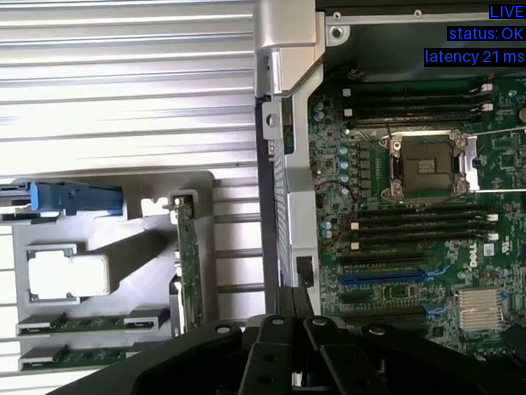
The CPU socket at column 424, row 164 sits 14 inches from the camera.
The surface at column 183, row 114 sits 15 inches from the camera.
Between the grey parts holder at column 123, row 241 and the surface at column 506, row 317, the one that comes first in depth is the grey parts holder at column 123, row 241.
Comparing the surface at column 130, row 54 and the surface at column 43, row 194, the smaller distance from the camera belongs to the surface at column 43, row 194.
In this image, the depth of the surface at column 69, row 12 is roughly 15 inches.
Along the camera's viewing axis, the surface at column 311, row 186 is 8 inches out.
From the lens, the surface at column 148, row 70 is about 15 inches away.
